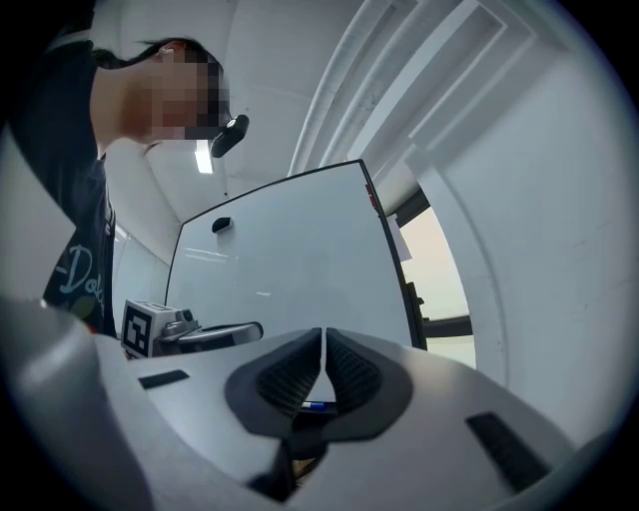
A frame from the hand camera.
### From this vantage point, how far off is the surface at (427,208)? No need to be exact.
0.88 metres.

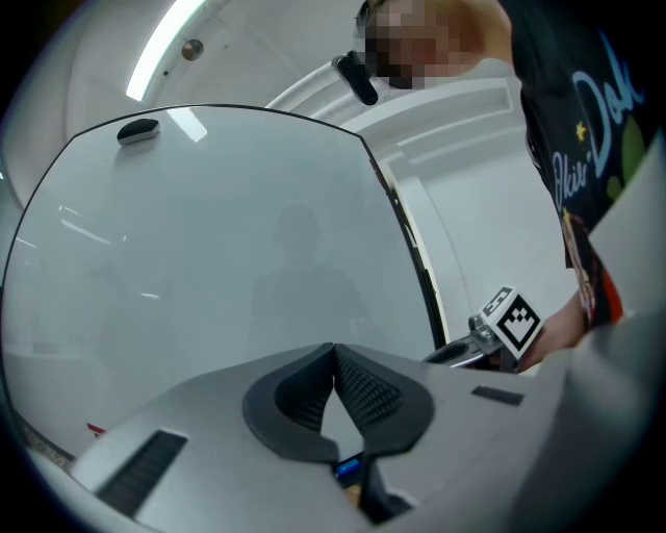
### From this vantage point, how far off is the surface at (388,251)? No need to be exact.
0.35 metres.

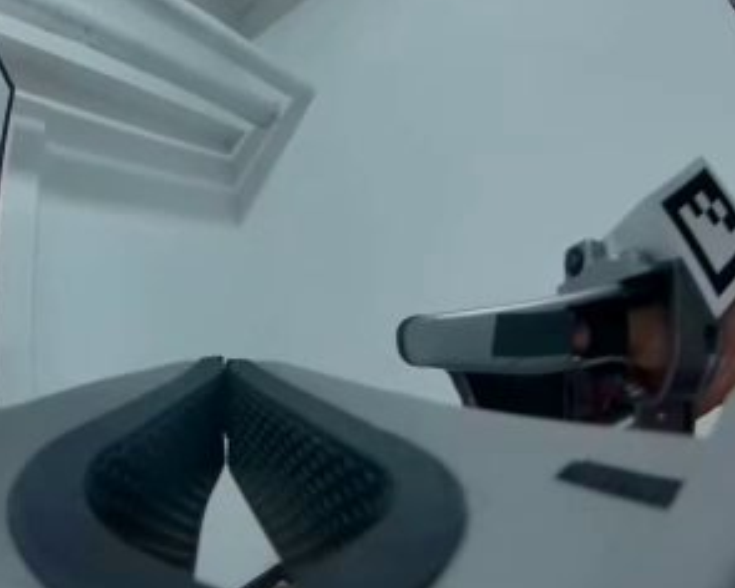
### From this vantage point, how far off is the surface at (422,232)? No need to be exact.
1.25 metres.

